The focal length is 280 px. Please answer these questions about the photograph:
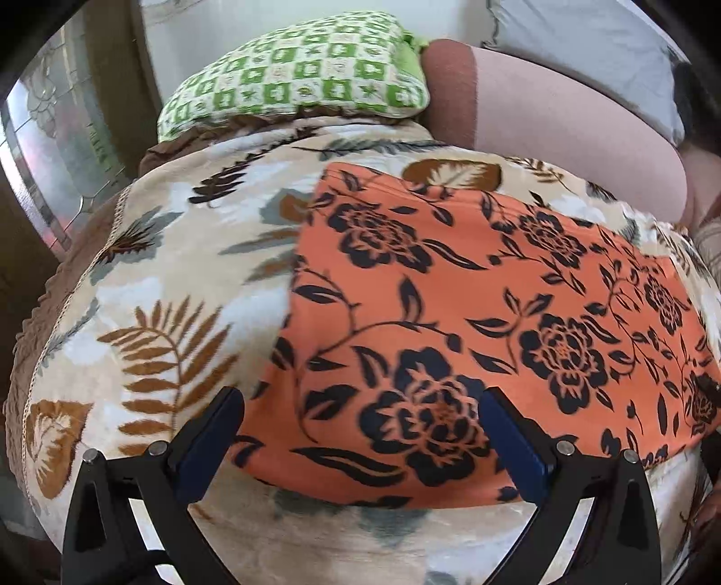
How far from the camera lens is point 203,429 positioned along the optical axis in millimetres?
74

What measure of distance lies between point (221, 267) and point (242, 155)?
215 mm

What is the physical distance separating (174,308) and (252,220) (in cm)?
11.5

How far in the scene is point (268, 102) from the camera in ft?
1.064

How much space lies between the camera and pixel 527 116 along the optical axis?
13.01 inches

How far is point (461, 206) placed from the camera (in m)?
0.233

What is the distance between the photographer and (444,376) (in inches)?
5.45

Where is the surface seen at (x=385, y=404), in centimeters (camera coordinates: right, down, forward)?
(1.3, 4.6, 13.0)

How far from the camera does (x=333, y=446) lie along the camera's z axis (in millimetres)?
117

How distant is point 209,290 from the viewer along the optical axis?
7.99 inches

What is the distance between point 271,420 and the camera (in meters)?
0.126

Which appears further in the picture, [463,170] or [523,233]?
[463,170]

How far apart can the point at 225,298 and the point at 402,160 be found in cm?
27.2

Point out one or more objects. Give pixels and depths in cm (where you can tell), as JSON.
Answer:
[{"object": "leaf-print blanket", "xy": [149, 314], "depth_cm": 19.2}, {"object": "green-and-white checked pillow", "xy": [296, 77], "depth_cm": 29.9}, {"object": "pink bolster", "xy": [563, 117]}, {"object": "grey pillow", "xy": [585, 40]}, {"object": "glass door panel", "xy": [54, 149]}]

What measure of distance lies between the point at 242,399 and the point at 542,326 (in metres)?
0.183

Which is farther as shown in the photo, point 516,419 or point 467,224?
point 467,224

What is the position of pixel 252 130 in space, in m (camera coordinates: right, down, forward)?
(-0.158, -0.265, 0.323)

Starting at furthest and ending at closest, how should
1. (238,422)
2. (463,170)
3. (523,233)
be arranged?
(463,170) → (523,233) → (238,422)
